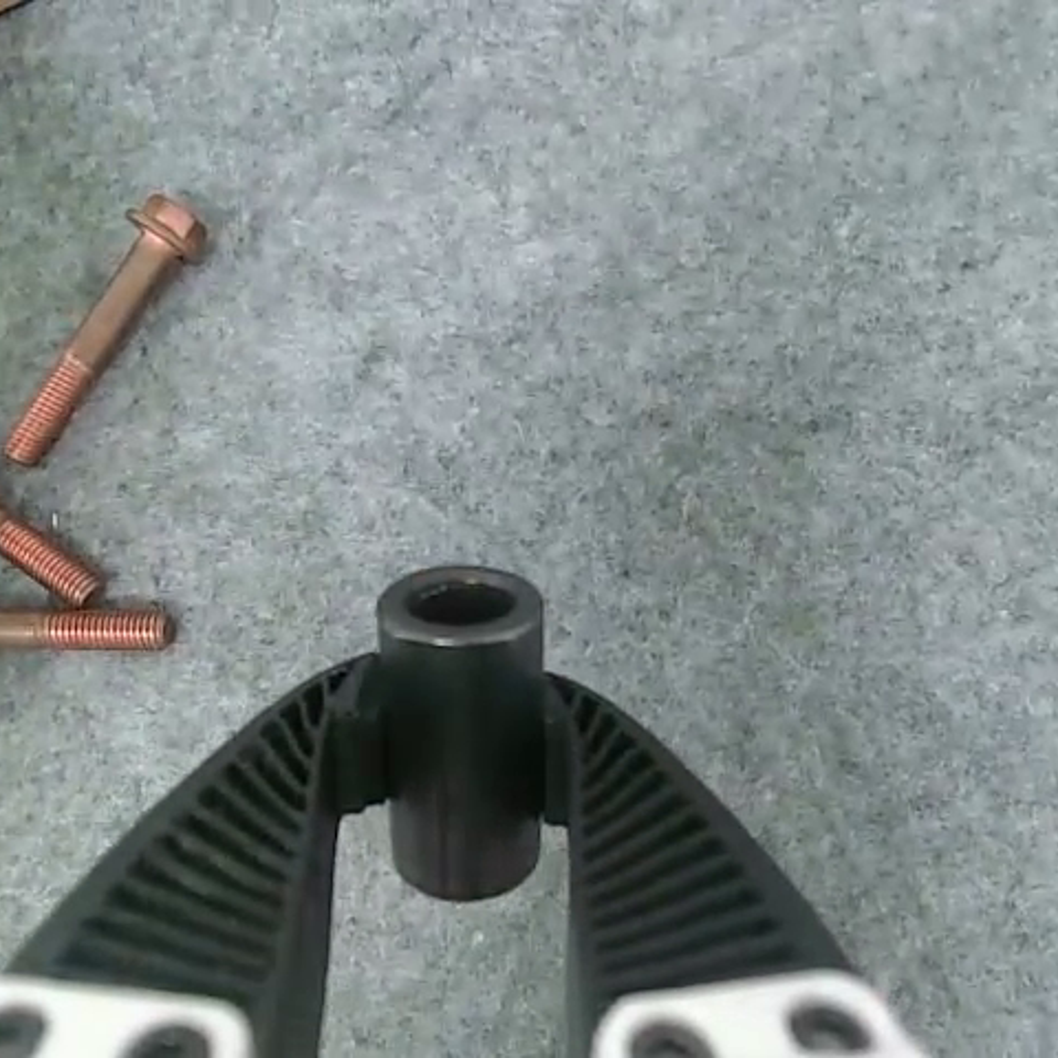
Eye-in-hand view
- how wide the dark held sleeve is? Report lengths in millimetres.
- About 26 mm, judging by the image.
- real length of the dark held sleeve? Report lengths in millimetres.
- Maybe 42 mm.
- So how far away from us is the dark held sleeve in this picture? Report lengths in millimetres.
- Maybe 119 mm.
